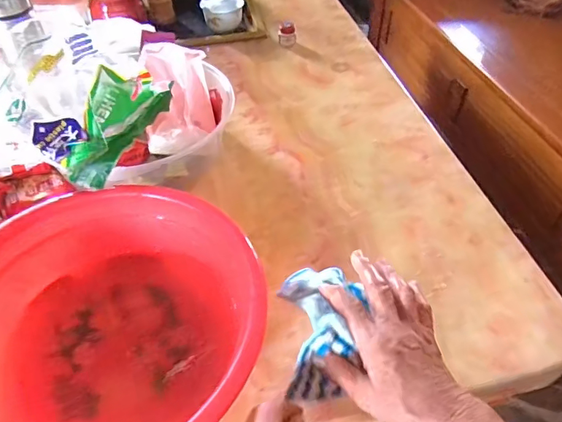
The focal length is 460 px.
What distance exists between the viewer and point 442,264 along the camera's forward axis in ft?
1.875

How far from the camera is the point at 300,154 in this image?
714 mm

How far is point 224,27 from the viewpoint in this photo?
0.967m

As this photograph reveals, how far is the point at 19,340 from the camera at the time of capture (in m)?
0.490

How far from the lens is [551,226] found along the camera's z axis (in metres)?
1.198

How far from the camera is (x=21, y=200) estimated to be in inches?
24.10

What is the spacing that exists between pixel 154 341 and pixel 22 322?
0.145 meters

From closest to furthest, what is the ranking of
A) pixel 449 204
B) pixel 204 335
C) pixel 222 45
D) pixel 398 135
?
pixel 204 335
pixel 449 204
pixel 398 135
pixel 222 45

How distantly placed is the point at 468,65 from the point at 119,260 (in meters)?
1.218

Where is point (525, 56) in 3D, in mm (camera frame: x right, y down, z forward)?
(895, -567, 1677)

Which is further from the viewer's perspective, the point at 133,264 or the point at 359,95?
the point at 359,95

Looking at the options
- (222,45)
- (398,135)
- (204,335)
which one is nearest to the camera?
(204,335)

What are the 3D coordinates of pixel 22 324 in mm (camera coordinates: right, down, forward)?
(-280, 123, 496)

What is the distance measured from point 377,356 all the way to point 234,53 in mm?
743

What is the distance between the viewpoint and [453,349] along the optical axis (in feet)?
1.620

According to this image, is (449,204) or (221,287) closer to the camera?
(221,287)

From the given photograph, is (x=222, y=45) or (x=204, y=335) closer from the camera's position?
(x=204, y=335)

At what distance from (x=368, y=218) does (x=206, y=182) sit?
237 millimetres

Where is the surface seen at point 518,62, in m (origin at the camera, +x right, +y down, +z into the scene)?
(0.867, -0.540, 1.670)

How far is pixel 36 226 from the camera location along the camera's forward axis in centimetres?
50.6

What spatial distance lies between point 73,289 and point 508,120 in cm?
116.8

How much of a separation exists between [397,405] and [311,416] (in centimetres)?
13.3

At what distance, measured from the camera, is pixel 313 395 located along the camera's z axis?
16.59 inches
